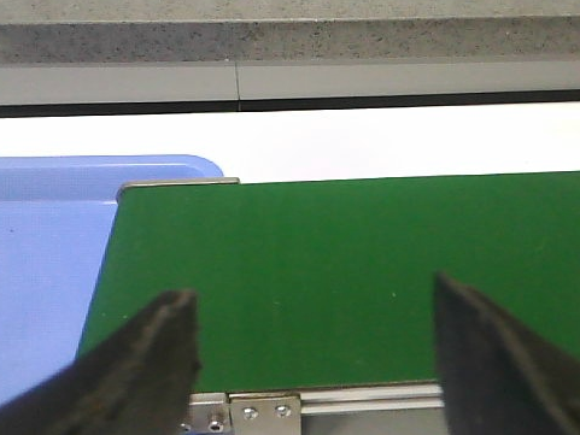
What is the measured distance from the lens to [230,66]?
0.546 metres

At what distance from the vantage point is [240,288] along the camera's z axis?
1.079 ft

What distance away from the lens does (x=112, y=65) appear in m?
0.542

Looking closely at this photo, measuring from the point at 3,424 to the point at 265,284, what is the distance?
25.8cm

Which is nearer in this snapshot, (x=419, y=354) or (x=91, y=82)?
(x=419, y=354)

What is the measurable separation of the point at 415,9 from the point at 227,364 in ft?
1.199

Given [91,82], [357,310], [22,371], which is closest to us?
[357,310]

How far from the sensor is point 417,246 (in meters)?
0.346

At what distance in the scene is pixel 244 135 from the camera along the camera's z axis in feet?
1.783

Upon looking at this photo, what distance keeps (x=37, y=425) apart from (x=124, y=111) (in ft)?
1.768

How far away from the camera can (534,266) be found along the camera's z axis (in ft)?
1.091

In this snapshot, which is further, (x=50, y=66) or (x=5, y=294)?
(x=50, y=66)

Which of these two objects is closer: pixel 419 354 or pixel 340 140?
pixel 419 354

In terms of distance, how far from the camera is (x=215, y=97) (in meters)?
0.570

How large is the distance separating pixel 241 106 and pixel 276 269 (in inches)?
11.02

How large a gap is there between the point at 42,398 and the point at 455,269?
0.284 m

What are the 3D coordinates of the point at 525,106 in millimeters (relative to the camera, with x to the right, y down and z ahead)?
(227, -107, 561)

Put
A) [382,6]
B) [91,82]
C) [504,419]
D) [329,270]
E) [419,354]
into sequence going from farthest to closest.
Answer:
[91,82] → [382,6] → [329,270] → [419,354] → [504,419]

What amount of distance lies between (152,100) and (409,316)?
365mm

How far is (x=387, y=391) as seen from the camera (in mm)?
281

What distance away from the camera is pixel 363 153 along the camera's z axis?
51.9 centimetres

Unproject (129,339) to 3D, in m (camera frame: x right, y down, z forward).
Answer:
(-0.025, 0.019, 0.094)

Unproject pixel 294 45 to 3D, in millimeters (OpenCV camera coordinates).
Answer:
(4, -152, 517)
